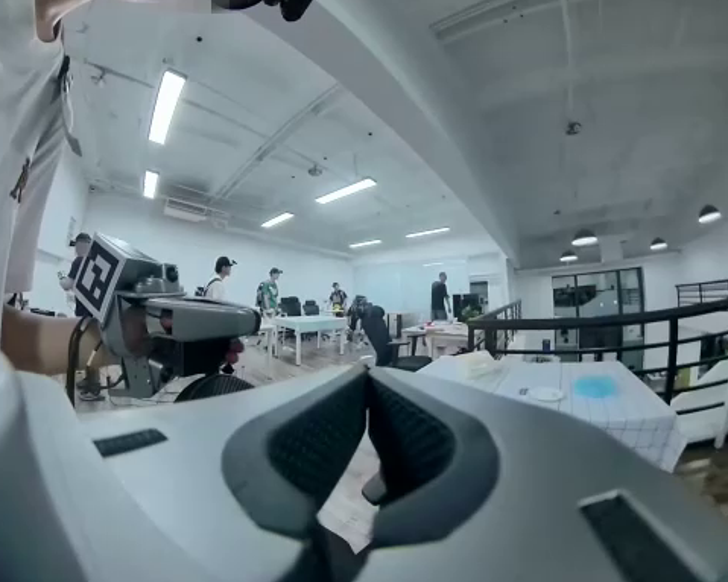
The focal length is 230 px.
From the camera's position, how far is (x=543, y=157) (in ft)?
9.20

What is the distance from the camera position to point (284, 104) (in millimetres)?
2087

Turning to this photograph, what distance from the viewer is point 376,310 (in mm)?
2792

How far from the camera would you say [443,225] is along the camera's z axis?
6.02 metres

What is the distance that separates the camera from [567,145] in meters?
2.38

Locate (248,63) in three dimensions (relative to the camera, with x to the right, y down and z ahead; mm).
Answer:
(-1181, -2188, 1458)

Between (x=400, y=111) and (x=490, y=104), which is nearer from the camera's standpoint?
(x=400, y=111)

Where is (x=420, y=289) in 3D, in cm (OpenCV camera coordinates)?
(154.9, -2.3, 627.0)

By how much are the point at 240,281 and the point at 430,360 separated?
4.62 meters

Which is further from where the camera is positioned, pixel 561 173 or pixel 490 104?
pixel 561 173

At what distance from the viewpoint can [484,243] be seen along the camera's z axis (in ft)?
18.53

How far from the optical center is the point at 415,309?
6.31m

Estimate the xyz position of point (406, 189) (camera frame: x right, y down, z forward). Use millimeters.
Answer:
(950, -2243, 4714)

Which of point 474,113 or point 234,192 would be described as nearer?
point 474,113

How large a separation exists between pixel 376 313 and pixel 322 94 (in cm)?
258.2

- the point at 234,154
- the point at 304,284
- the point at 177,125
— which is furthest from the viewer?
the point at 304,284

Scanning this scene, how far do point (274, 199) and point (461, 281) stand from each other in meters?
5.29

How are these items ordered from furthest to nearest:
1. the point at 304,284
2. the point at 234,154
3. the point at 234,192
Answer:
1. the point at 304,284
2. the point at 234,192
3. the point at 234,154

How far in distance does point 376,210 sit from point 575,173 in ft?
15.54

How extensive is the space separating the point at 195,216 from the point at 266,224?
163.4 centimetres

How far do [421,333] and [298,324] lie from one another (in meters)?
2.00

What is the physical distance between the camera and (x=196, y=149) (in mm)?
2779

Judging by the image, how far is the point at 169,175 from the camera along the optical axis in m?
3.35
